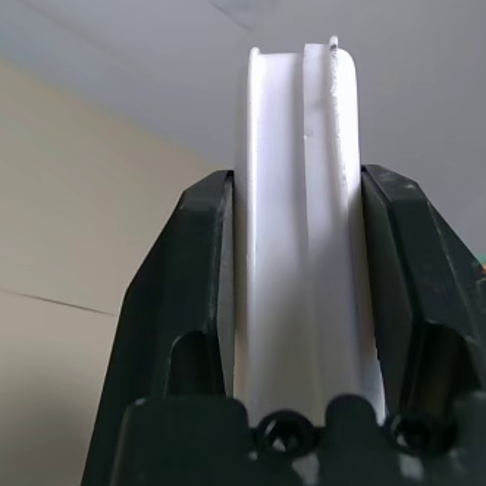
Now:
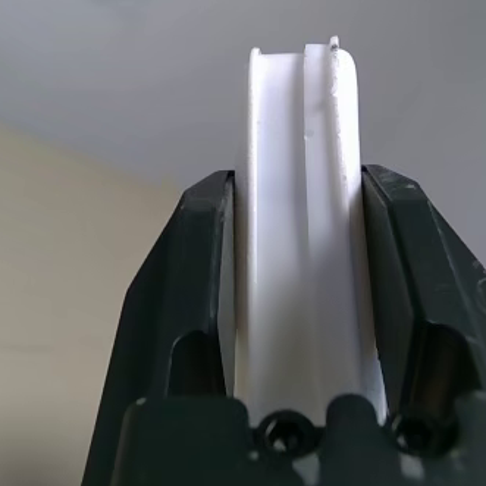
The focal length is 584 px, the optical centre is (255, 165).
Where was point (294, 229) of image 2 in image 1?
moved
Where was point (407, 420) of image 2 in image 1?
on the gripper
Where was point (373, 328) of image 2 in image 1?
on the gripper
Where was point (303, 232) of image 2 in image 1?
moved
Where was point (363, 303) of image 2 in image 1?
on the gripper
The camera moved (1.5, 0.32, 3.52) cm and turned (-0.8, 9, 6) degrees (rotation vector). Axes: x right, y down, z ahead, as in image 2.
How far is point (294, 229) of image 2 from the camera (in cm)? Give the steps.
Same point in image 1: it moved, so can't triangulate
Depth by eye ≈ 10.4 cm
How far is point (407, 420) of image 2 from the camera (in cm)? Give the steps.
Same point in image 1: it moves with the camera, so can't triangulate
Depth by eye ≈ 6.2 cm
